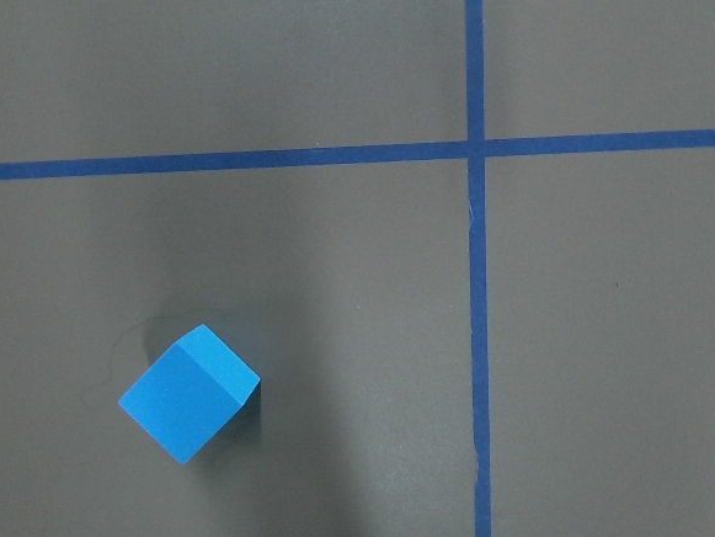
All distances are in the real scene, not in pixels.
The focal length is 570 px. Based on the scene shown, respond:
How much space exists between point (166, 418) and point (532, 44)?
0.964 ft

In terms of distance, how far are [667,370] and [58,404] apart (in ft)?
1.249

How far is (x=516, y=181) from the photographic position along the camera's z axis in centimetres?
33.9

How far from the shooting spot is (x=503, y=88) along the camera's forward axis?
33.3 centimetres

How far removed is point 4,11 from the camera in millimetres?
335

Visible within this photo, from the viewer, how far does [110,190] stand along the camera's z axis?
34.5 centimetres

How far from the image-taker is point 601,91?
332 mm

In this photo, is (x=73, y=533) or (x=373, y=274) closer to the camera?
(x=373, y=274)

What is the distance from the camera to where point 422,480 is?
14.17 inches

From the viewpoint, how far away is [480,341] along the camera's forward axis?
35.0 cm

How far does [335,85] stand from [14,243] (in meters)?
0.221

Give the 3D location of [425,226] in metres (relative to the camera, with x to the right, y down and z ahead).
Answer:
(0.041, -0.026, 0.343)

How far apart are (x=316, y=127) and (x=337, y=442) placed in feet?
0.641

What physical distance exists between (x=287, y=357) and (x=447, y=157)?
157 mm

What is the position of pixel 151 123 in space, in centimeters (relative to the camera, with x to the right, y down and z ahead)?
(-12.4, -8.7, 34.0)

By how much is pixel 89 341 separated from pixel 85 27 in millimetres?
191

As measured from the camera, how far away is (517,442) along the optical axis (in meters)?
0.356

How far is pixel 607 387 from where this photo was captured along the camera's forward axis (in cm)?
35.1

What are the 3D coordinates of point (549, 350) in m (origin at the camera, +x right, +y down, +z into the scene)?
(0.117, 0.050, 0.349)
